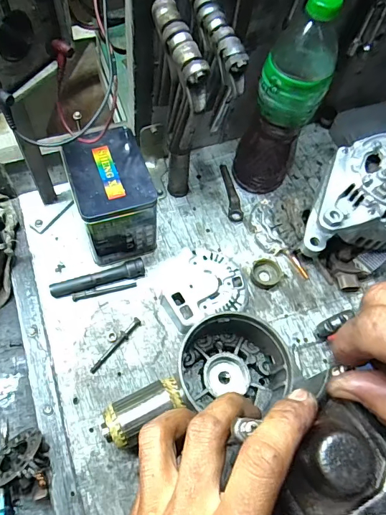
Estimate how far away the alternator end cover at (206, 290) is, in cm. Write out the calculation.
Edge pixels: (160, 302), (240, 269)
True size across the view ≈ 11.3 cm
Apparent size = √((240 − 160)² + (302 − 269)²) = 87 px
Focal length ≈ 400 px
Distance = focal length × true size / apparent size = 400 × 11.3 / 87 = 52.0 cm
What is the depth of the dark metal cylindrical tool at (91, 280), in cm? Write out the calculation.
Edge pixels: (50, 294), (144, 266)
True size across the view ≈ 13.2 cm
Apparent size = √((144 − 50)² + (294 − 266)²) = 98 px
Distance = focal length × true size / apparent size = 400 × 13.2 / 98 = 53.9 cm
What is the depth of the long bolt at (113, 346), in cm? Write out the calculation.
Edge pixels: (139, 319), (89, 372)
True size across the view ≈ 9.1 cm
Apparent size = √((139 − 89)² + (372 − 319)²) = 73 px
Distance = focal length × true size / apparent size = 400 × 9.1 / 73 = 49.9 cm
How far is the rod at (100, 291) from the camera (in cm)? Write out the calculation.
Edge pixels: (71, 298), (136, 283)
True size across the view ≈ 8.9 cm
Apparent size = √((136 − 71)² + (298 − 283)²) = 67 px
Distance = focal length × true size / apparent size = 400 × 8.9 / 67 = 53.1 cm
